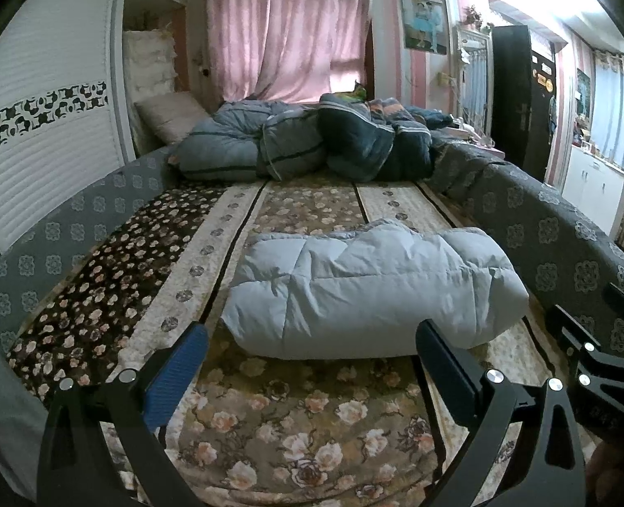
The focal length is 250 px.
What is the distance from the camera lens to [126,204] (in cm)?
94.4

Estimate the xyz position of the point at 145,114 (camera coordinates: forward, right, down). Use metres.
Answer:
(1.306, -1.164, -0.976)

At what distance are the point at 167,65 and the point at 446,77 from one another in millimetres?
2363

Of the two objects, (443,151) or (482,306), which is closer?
(482,306)

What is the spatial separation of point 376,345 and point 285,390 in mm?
161

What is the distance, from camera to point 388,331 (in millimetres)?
357

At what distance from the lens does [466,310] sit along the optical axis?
364 mm

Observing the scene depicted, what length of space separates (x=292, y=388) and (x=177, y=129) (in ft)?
5.724

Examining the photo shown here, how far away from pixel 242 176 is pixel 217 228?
46.4cm

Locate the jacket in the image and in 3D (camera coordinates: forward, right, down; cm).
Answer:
(372, 294), at (37.1, 9.1, 6.1)

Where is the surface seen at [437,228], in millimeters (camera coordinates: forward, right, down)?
(764, 412, -82)

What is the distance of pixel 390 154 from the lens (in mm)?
1063

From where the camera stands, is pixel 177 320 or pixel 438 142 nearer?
pixel 177 320

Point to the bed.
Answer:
(104, 278)

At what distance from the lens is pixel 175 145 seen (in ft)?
4.452

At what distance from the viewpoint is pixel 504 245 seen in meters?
0.598

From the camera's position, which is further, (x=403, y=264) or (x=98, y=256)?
(x=98, y=256)

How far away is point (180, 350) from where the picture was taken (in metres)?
0.080

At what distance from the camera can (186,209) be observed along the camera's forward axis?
99.9cm
